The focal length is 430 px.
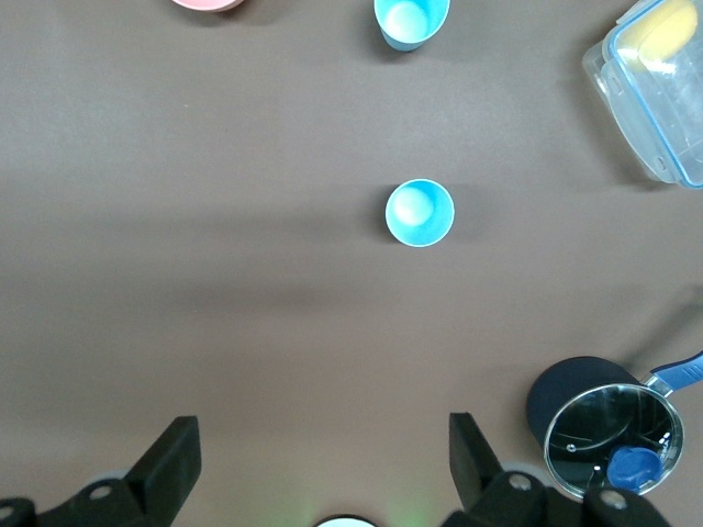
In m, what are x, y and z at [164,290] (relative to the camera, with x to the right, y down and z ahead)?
(-0.274, 0.036, 0.611)

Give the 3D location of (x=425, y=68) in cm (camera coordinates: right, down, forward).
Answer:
(9.1, -25.2, 54.1)

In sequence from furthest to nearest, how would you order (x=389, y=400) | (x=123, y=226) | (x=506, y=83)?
(x=389, y=400) → (x=123, y=226) → (x=506, y=83)

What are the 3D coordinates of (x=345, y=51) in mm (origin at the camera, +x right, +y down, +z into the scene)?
(-11, -274, 540)

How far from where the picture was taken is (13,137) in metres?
0.570

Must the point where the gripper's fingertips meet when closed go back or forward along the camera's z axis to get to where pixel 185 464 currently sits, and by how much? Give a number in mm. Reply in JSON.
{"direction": "back", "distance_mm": 26}

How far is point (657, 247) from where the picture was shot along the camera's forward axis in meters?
0.583

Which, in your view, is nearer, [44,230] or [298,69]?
[298,69]

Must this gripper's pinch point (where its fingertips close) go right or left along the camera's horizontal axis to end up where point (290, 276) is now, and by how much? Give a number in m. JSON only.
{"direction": "left", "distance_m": 0.079}

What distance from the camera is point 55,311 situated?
0.625 m

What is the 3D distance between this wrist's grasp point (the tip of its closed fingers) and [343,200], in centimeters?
44.1

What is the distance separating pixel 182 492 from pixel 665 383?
2.066 ft

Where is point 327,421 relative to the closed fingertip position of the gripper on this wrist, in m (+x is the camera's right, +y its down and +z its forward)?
(-0.030, 0.181, 0.492)

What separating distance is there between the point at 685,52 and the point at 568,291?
0.314m

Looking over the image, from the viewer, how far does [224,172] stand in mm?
573

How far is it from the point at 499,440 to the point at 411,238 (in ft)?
1.164

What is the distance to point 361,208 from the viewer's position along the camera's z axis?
0.581m

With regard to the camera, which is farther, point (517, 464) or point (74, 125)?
point (517, 464)

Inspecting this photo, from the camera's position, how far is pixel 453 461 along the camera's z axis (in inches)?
5.71

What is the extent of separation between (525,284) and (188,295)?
482mm

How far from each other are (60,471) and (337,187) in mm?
649

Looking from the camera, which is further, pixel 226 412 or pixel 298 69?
pixel 226 412

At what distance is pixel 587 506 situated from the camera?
3.79 inches

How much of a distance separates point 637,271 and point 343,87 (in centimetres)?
47.9

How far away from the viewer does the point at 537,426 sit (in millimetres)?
585

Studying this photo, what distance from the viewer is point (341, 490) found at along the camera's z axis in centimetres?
68.4

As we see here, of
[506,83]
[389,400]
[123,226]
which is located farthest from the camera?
[389,400]
